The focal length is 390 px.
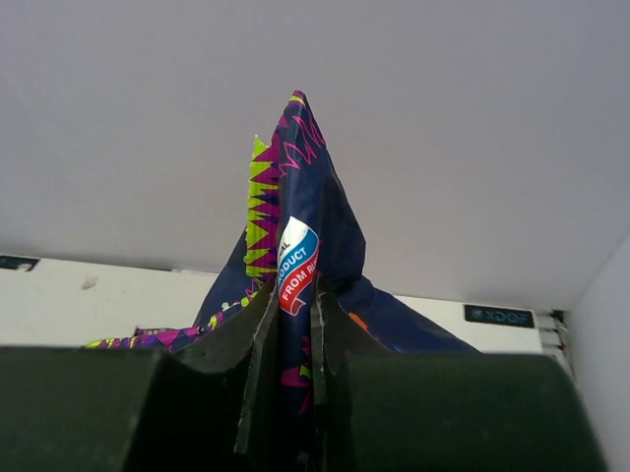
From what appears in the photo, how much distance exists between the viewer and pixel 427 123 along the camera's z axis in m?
0.442

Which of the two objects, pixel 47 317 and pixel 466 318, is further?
pixel 47 317

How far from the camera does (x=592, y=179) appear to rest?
0.451 m

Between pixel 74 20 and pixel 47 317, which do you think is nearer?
pixel 74 20

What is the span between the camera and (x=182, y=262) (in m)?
0.756

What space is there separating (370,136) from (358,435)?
46.6cm

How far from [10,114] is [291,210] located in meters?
0.641

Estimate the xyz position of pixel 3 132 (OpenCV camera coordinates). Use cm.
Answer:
(-47.6, -16.7, 58.2)

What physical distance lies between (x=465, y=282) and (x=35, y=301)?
80.8 centimetres

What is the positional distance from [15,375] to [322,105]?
1.490 feet

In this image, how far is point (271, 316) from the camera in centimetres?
10.1

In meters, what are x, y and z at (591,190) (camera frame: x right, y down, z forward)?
(0.334, -0.062, 0.461)

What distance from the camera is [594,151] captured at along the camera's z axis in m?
0.427

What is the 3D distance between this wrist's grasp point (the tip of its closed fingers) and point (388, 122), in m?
0.351

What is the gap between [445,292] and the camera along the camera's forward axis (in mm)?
663

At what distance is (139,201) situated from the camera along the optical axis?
2.119ft

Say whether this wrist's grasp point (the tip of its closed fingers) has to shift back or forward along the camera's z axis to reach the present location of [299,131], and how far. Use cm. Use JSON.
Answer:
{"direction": "back", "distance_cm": 2.3}

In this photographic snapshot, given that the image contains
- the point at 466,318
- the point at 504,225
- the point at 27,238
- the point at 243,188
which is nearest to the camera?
the point at 504,225

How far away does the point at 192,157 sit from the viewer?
1.805 ft

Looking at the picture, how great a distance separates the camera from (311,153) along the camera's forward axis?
0.126 metres

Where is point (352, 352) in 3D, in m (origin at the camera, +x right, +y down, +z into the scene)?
(0.007, 0.022, 0.077)

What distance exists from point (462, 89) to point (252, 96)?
0.238 meters

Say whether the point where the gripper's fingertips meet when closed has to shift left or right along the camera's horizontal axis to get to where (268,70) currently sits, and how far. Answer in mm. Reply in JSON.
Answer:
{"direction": "left", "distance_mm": 47}

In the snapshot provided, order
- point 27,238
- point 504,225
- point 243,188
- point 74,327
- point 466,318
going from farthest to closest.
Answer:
point 27,238 → point 74,327 → point 466,318 → point 243,188 → point 504,225

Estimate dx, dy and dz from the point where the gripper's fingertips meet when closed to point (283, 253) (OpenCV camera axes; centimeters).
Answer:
(-0.3, -1.3, -3.6)

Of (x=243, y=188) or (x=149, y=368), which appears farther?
(x=243, y=188)

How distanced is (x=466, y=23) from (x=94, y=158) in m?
0.542
